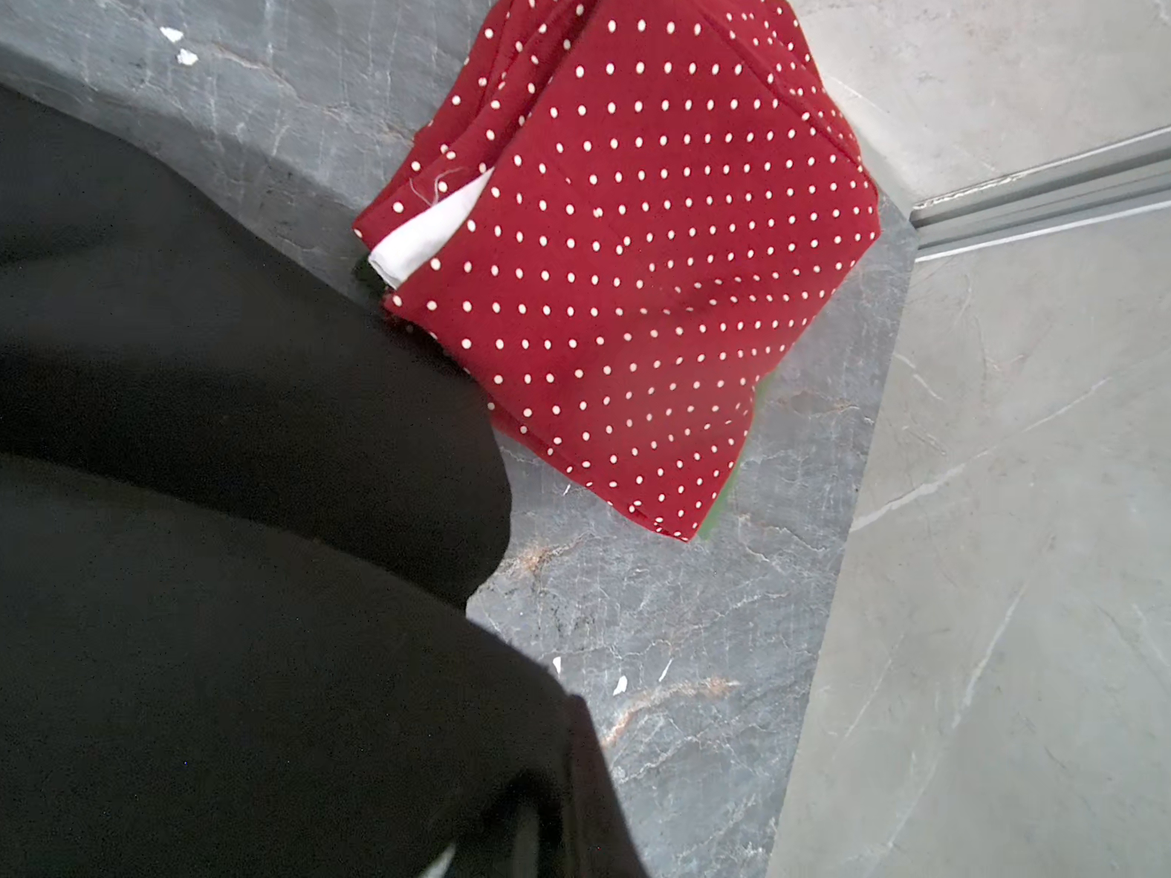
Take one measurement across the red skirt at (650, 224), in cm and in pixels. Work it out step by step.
Real span ≈ 19.3 cm
Edges: (448, 94), (809, 326)
Span in pixels = √((809 - 448)² + (326 - 94)²) = 429 px
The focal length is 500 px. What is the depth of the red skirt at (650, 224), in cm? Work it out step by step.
Depth = focal length · real span / span in pixels = 500 · 19.3 / 429 = 22.5 cm
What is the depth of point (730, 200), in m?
0.227
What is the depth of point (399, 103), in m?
0.210
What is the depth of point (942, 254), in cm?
44.8
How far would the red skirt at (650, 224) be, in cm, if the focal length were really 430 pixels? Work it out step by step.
Depth = focal length · real span / span in pixels = 430 · 19.3 / 429 = 19.3 cm
